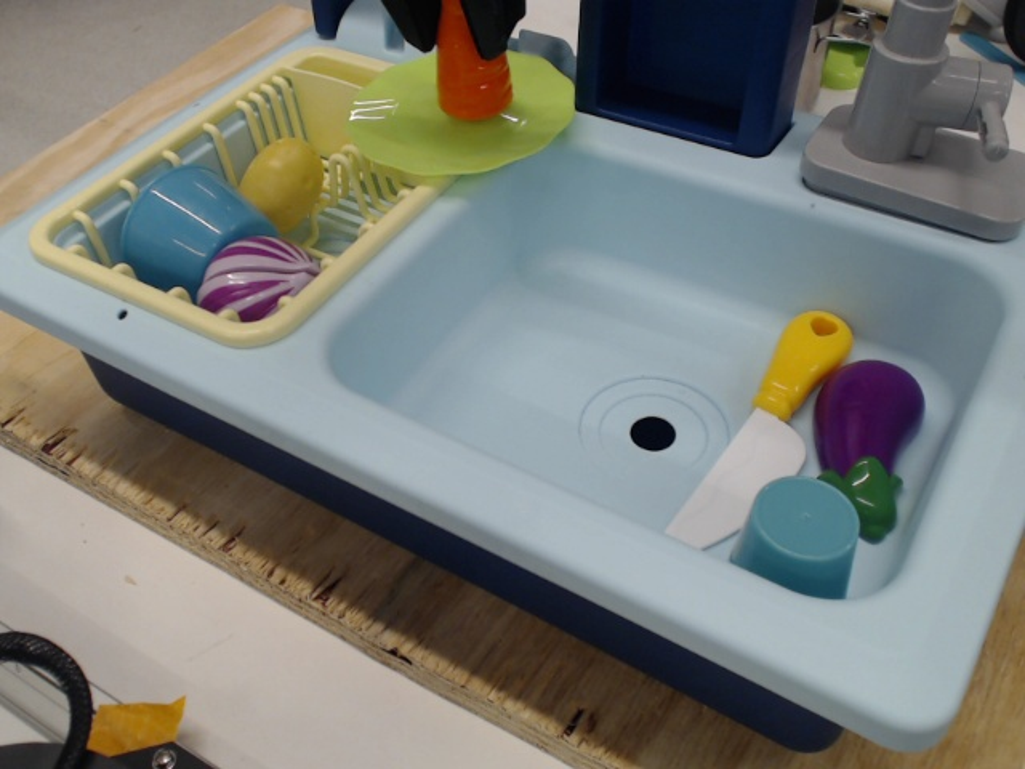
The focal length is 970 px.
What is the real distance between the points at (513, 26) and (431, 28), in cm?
3.4
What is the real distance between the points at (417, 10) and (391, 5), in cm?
1.3
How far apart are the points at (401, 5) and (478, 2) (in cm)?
3.5
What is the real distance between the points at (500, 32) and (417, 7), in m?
0.04
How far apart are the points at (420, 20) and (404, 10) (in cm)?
1.3
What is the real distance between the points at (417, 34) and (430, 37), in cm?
1.1
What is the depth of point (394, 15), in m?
0.38
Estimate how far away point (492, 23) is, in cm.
36.3
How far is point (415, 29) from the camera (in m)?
0.39
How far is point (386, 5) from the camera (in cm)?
37.6
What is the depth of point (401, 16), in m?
0.38
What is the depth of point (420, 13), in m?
0.39
